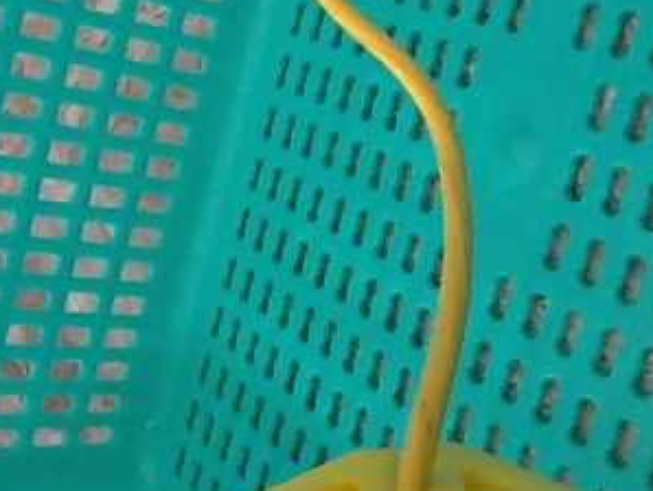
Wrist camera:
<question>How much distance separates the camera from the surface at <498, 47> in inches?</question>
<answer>7.3 in</answer>
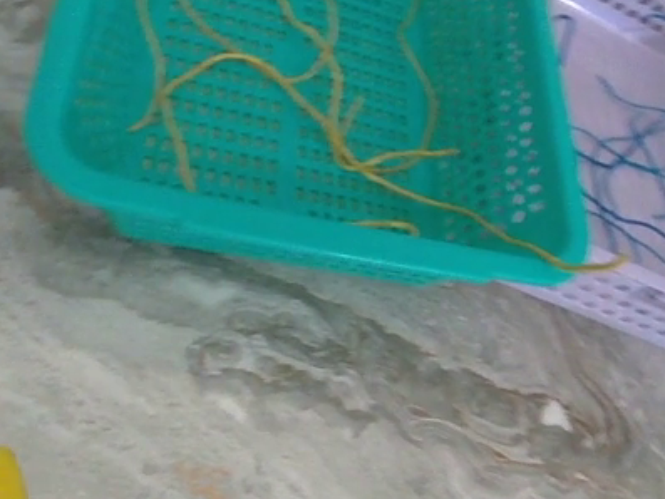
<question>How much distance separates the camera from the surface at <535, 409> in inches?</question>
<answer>15.7 in</answer>
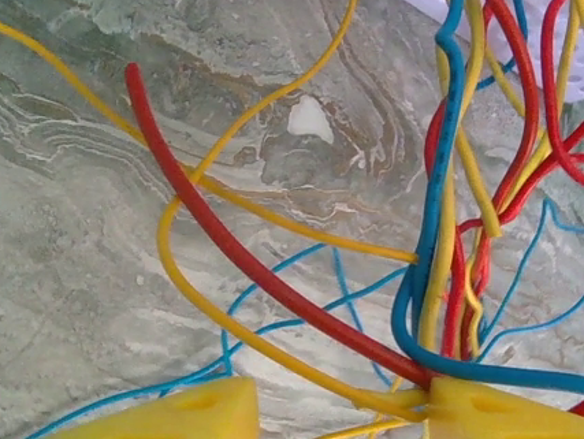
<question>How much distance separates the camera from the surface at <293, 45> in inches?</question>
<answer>8.3 in</answer>
